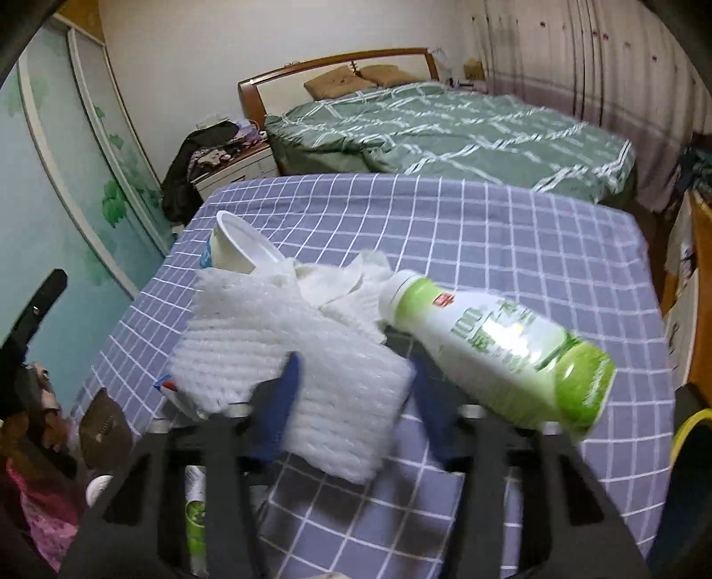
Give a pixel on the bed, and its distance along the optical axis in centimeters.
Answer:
(445,129), 100.5 centimeters

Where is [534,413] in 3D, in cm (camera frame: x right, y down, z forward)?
(8.9, 6.0, 10.3)

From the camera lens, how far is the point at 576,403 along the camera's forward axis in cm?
8.5

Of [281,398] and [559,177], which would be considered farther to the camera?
[559,177]

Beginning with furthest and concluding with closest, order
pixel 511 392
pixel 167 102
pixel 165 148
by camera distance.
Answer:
pixel 165 148, pixel 167 102, pixel 511 392

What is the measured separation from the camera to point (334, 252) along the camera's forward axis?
0.274 m

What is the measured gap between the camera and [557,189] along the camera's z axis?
1.793ft

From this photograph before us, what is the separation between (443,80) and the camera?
2257 millimetres

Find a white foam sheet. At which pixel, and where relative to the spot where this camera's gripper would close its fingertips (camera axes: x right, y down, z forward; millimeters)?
(281, 355), offset (-33, -9, -16)

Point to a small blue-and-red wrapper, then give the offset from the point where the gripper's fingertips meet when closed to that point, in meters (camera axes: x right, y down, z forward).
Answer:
(166, 384), offset (-0.143, 0.034, 0.033)

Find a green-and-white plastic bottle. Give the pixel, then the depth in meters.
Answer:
(499, 348), 0.119 meters

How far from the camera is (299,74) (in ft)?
5.466

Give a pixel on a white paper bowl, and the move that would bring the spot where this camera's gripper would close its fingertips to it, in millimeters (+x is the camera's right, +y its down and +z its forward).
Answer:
(240, 245), offset (-81, -69, 53)

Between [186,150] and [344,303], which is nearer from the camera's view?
[344,303]

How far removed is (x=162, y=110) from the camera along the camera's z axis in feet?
4.388

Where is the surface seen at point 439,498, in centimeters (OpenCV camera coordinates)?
(4.8, 11.6, 11.5)

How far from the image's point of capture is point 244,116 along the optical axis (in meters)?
1.738

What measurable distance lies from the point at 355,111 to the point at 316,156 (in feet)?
2.177

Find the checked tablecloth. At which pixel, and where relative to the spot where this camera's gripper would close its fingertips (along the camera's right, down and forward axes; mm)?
(512, 250), offset (148, -75, 95)

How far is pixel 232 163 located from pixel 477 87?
272.7 cm

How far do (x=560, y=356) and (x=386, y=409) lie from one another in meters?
0.090

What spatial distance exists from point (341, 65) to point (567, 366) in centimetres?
257.7

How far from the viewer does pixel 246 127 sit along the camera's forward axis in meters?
1.669
